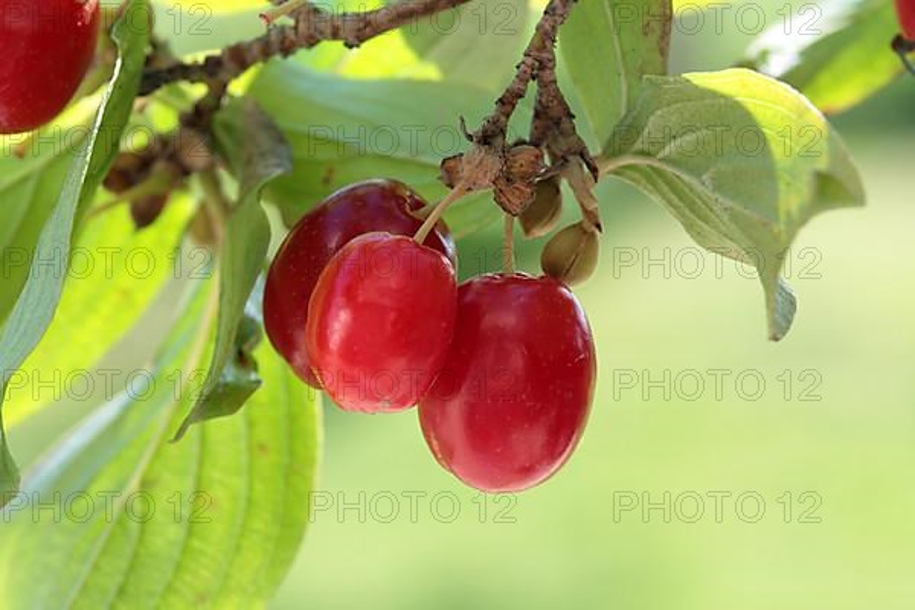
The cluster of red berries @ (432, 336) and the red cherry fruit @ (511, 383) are one centimetre apart.
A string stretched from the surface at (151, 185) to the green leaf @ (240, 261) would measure five centimetres.
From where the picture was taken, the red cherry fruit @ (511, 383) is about twenty centimetres away.
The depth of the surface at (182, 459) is twenty-six centimetres.
